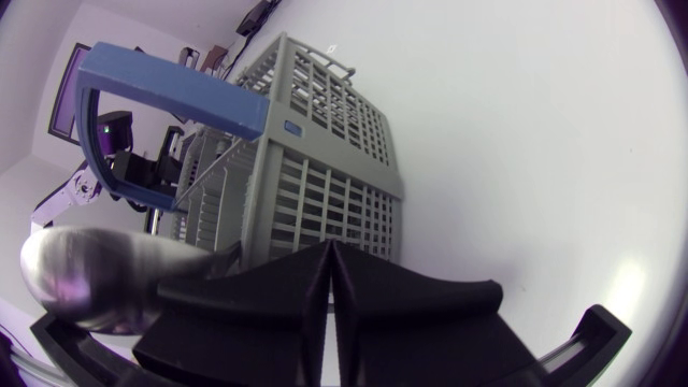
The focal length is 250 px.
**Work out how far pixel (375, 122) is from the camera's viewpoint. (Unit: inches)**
7.3 inches

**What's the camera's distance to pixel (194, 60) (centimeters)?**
113.5 centimeters

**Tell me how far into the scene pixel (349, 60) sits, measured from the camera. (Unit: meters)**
0.279 meters

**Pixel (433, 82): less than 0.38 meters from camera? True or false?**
True

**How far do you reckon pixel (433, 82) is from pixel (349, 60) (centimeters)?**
13.3 centimeters

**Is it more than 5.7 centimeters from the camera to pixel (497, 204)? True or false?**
True

